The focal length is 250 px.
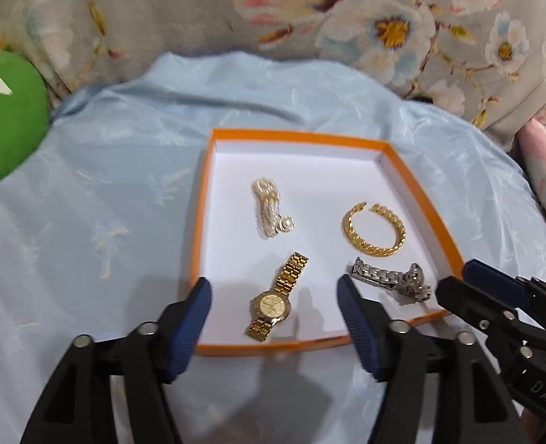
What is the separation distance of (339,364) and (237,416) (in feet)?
0.229

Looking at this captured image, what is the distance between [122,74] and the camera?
294mm

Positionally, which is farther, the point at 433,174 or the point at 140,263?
the point at 433,174

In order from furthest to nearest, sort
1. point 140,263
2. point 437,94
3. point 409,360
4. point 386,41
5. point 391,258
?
point 437,94
point 386,41
point 391,258
point 140,263
point 409,360

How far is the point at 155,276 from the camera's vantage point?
0.154 metres

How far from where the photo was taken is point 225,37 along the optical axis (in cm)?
29.1

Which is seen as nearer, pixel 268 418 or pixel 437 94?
pixel 268 418

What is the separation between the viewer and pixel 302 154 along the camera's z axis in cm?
26.5

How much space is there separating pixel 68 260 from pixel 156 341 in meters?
0.147

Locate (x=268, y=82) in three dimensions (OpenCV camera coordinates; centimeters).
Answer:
(-0.7, -19.2, 29.8)

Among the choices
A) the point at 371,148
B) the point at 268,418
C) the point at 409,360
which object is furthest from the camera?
the point at 371,148

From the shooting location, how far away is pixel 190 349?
0.079m

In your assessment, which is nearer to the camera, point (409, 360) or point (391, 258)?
point (409, 360)

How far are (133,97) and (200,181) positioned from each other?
0.205 meters

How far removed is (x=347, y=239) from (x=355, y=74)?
0.959 ft

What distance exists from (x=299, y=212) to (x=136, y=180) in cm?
15.9

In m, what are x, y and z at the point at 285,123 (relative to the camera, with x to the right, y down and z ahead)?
(0.015, -0.124, 0.290)

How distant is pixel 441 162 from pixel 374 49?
0.219 meters

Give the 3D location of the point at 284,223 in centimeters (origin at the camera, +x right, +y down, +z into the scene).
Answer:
(0.9, 0.1, 19.8)

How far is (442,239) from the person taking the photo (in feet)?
0.598

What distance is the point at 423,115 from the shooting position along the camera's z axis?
0.354 meters

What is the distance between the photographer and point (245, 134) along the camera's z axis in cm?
24.1

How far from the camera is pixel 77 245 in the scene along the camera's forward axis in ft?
0.506
